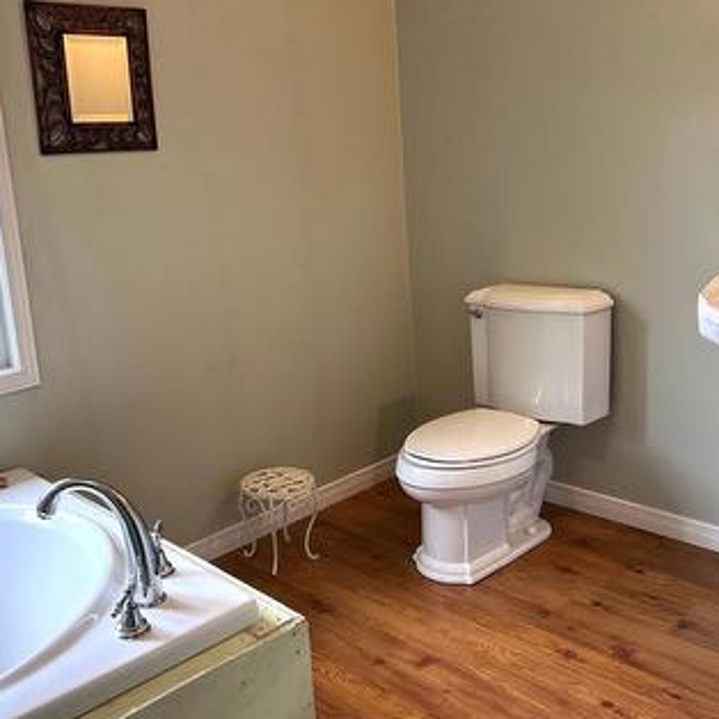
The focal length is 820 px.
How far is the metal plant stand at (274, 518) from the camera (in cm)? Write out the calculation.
Opposite edges: (277, 466), (277, 575)
True size: about 34.9 cm
Size in pixels = 575 - 466 = 109 px
Depth = focal length * true size / size in pixels = 820 * 34.9 / 109 = 262.6 cm
